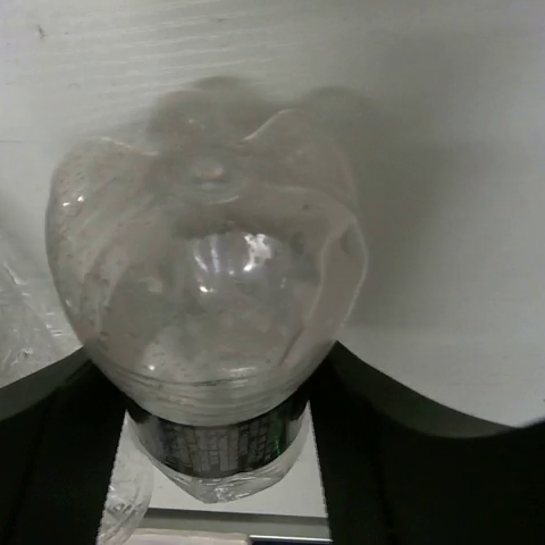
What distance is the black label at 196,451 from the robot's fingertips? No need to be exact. 5 cm
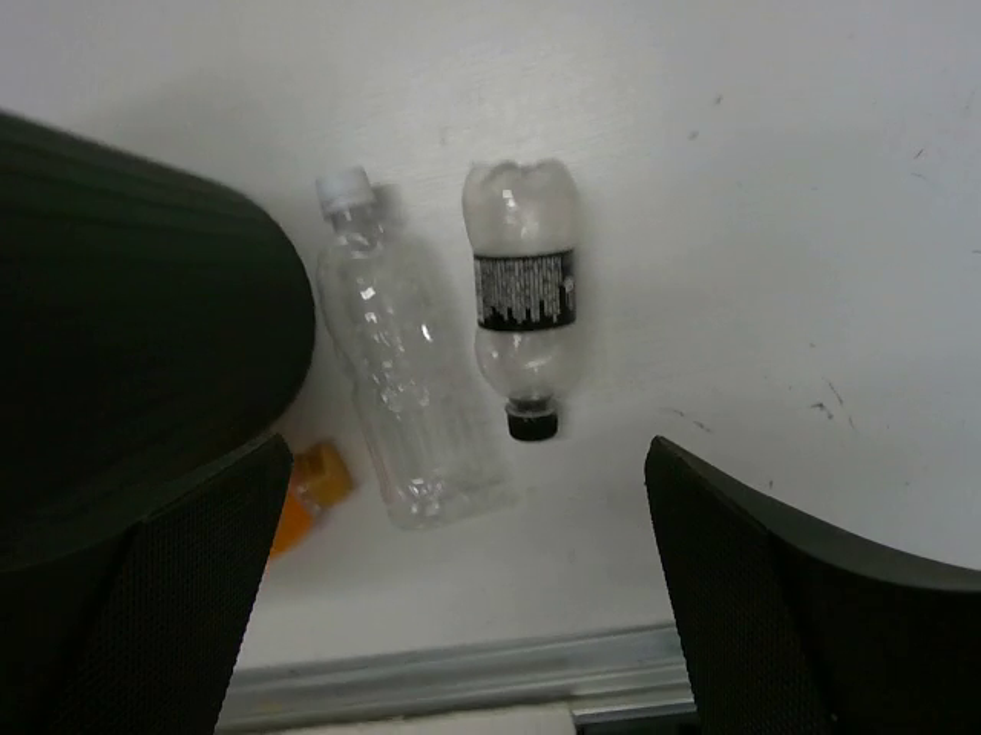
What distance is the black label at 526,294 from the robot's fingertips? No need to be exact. 17 cm
